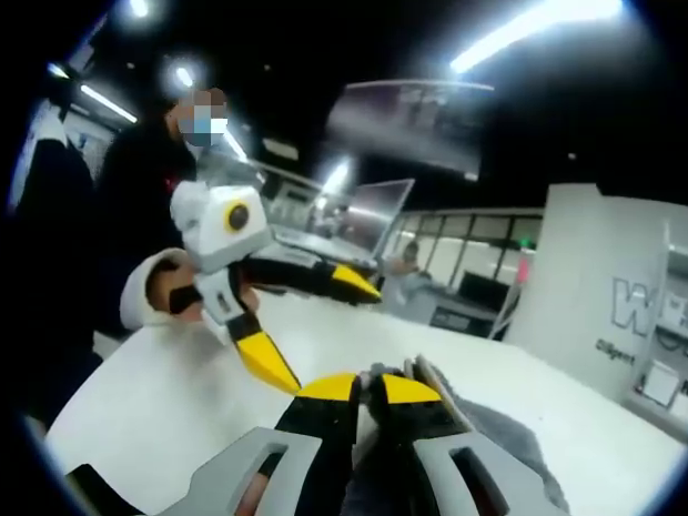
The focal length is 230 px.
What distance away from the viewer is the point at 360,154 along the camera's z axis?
0.721 m

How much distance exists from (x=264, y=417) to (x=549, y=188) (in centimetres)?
335.7

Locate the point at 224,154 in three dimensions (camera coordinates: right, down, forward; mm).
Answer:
(-2838, -2427, 4646)

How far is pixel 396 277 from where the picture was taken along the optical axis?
273.2 centimetres

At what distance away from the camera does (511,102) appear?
1.471m

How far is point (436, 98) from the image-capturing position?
0.564 meters

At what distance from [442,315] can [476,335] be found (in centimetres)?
63.5

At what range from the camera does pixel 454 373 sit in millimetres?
380

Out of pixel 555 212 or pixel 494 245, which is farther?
pixel 494 245

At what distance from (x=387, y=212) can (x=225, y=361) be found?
52.7 cm

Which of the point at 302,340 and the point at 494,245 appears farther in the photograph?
the point at 494,245

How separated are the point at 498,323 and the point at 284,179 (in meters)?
5.190

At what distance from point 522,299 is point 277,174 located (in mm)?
5422

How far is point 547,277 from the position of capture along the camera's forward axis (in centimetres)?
187.2

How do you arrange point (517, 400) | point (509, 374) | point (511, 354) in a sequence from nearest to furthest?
point (517, 400) < point (509, 374) < point (511, 354)

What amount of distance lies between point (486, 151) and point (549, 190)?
271.3 cm

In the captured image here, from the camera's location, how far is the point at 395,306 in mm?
2587

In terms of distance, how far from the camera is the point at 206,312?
0.155 metres

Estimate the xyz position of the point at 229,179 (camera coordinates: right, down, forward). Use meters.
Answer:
(-2.755, -1.879, 4.914)

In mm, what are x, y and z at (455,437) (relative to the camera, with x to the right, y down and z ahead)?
(36, 60, 55)

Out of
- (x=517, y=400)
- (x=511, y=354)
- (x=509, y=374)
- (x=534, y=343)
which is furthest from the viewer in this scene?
(x=534, y=343)

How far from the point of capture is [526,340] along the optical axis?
1.912 m

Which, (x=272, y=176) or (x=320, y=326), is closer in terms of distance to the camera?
(x=320, y=326)
